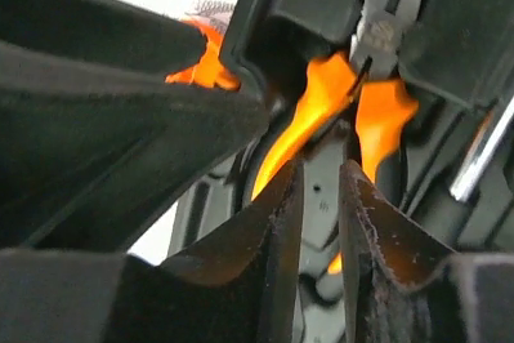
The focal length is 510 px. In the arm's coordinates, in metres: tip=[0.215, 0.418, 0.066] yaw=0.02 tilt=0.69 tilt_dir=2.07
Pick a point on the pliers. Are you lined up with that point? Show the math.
Pliers: at (362, 76)
Where the gripper would land, going straight down: (352, 141)
Error right in the picture ≈ 0.003 m
Error up in the picture ≈ 0.023 m
Picture right, in the arm's axes = (cos(yaw), sin(yaw)) = (cos(0.02), sin(0.02)) = (1.000, 0.020)
Picture up, in the arm's axes = (-sin(yaw), cos(yaw)) = (-0.020, 1.000)
Move = error right × picture right + error up × picture up = 0.003 × (1.000, 0.020) + 0.023 × (-0.020, 1.000) = (0.003, 0.023) m
New position = tip + move = (0.215, 0.418) + (0.003, 0.023) = (0.218, 0.441) m
Distance to move = √(0.003² + 0.023²) = 0.023 m
Lined up (within 0.02 m)? 0.023 ≥ 0.02, so no
